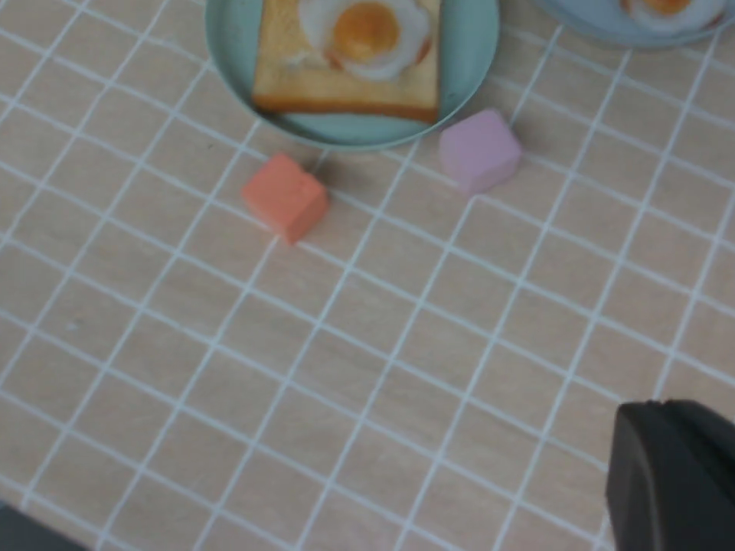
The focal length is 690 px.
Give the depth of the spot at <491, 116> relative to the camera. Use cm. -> about 41.3 centimeters
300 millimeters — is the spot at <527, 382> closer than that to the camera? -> no
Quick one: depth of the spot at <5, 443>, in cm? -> about 39.7 centimeters
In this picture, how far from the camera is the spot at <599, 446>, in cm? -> about 39.2 centimeters
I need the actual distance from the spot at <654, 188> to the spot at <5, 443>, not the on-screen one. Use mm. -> about 415 millimeters
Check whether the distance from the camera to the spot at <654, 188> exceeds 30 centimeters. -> yes
